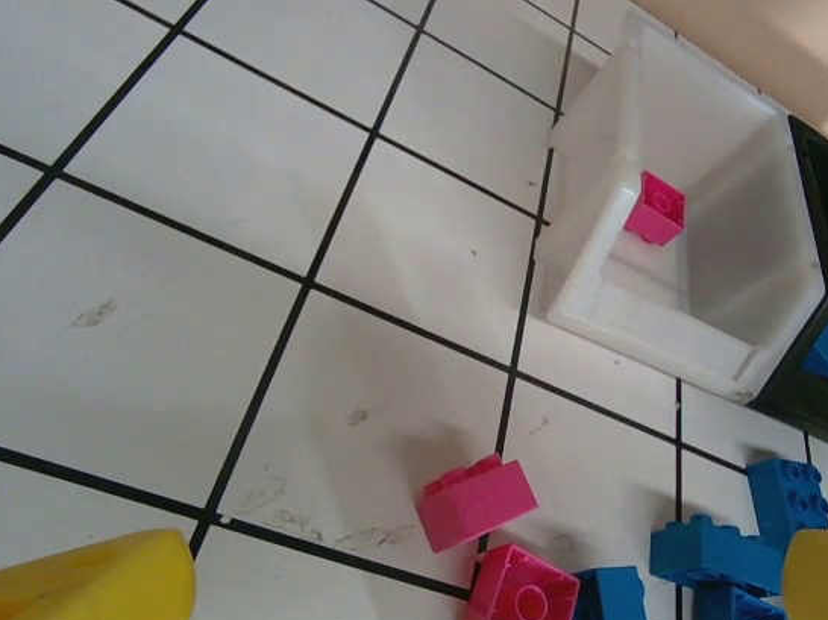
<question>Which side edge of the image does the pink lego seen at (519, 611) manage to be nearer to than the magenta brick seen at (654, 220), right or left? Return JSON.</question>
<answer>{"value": "left"}</answer>
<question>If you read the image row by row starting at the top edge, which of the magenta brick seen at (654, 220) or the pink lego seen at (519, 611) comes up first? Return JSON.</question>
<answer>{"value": "the magenta brick"}</answer>
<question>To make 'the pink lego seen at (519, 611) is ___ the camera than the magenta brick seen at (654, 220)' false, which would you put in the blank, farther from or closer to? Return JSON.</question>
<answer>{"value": "farther from"}</answer>
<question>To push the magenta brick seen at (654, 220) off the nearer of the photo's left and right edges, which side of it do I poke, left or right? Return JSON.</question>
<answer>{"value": "left"}</answer>
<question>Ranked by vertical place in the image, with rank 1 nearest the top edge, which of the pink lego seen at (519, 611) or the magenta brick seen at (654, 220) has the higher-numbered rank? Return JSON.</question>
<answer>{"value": "the pink lego"}</answer>
